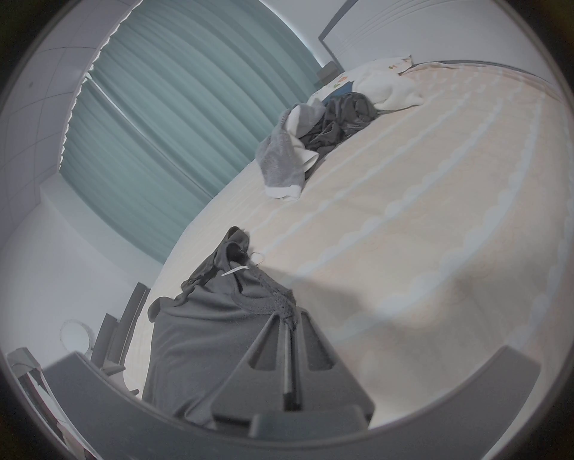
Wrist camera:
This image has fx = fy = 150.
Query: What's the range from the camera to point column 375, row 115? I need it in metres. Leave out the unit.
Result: 0.286
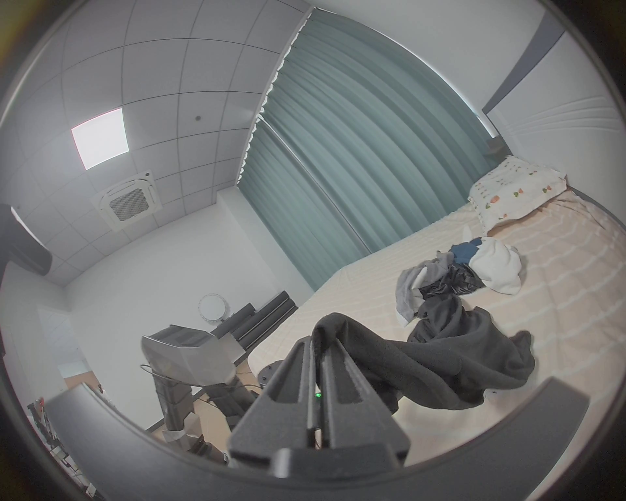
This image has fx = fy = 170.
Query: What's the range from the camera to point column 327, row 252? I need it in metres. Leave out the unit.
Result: 2.588
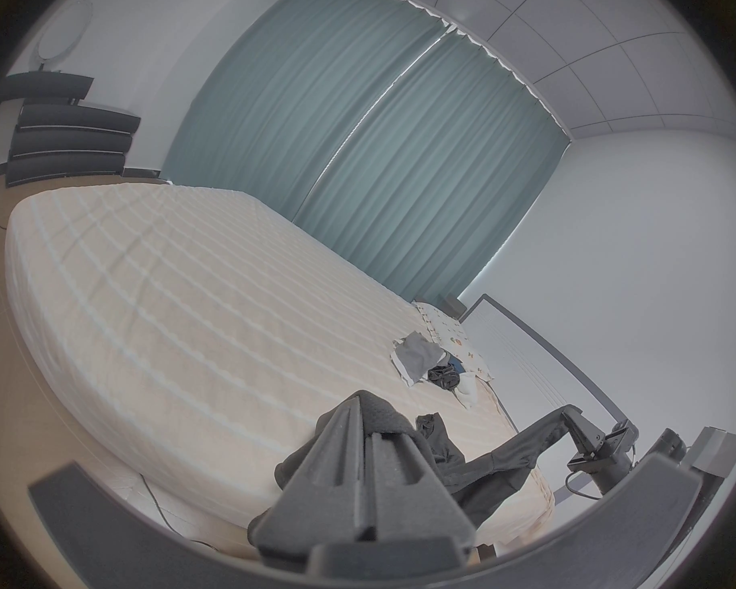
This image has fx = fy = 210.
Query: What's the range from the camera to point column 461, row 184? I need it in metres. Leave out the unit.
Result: 1.629
